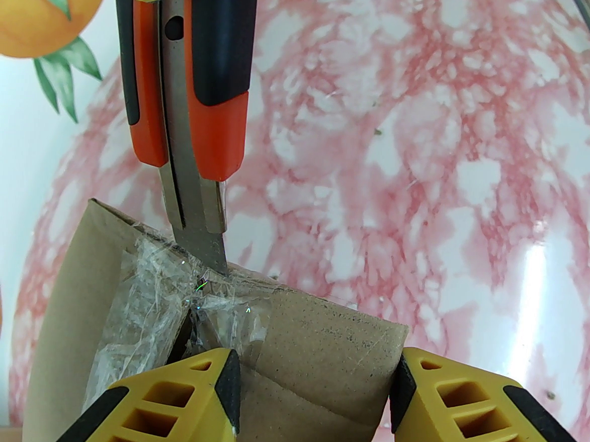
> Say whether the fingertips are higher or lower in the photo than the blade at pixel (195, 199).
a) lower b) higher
a
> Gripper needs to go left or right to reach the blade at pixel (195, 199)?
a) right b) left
b
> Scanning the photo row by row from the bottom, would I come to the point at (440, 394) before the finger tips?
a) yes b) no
a
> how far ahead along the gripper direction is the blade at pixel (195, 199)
0.014 m
